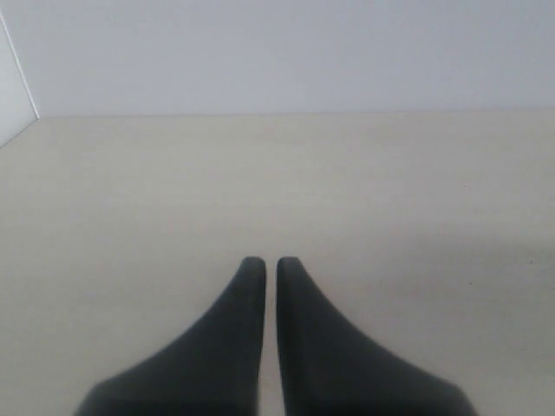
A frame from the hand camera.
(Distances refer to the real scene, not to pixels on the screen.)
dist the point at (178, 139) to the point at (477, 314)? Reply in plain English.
Straight line: 45.7 centimetres.
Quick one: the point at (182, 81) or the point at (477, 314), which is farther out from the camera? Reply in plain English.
That's the point at (182, 81).
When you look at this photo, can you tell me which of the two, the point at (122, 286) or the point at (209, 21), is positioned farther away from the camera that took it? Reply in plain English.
Farther: the point at (209, 21)
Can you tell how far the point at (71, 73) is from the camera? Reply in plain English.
Maybe 67.3 centimetres.
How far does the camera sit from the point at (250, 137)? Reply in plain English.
Looks like 62.7 centimetres.
